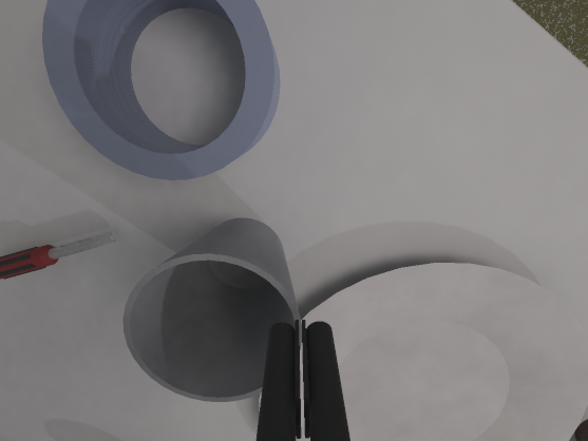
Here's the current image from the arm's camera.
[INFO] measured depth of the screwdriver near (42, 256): 205 millimetres
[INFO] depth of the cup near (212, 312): 196 millimetres
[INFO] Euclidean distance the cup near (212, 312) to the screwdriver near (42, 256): 120 millimetres
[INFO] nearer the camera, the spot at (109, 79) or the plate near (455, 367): the spot at (109, 79)
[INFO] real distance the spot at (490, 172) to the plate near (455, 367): 160 millimetres
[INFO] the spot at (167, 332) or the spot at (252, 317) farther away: the spot at (252, 317)
